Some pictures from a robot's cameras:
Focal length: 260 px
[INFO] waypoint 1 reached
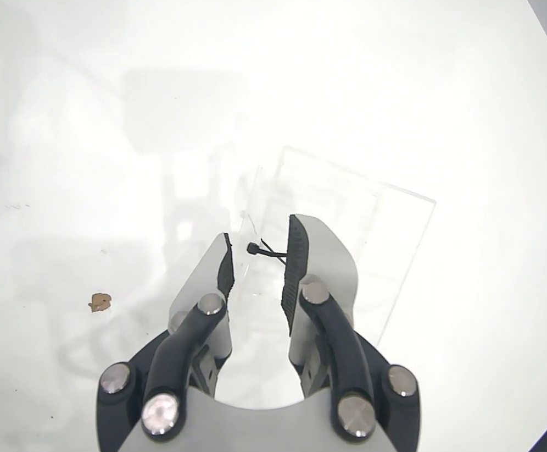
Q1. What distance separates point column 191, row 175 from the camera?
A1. 15.8 centimeters.

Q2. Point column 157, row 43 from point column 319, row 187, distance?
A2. 12.7 centimeters.

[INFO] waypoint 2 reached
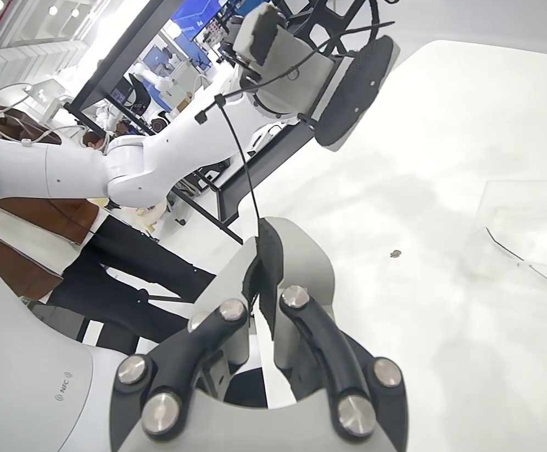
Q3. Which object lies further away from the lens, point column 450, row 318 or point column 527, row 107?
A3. Point column 527, row 107.

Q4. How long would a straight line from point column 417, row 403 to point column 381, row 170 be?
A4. 33.4 centimeters.

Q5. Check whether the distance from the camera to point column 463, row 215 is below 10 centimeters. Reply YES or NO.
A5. NO.

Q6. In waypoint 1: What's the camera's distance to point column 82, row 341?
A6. 16.4 centimeters.

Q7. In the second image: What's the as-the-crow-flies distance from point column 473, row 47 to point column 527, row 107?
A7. 22.3 centimeters.

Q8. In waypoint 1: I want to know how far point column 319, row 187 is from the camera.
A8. 17.8 centimeters.

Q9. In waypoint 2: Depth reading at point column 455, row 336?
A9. 25.9 centimeters.

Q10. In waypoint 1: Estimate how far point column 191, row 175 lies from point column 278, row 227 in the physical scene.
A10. 6.4 centimeters.

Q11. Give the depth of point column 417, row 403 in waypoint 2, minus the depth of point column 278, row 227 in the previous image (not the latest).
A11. 7.0 centimeters.

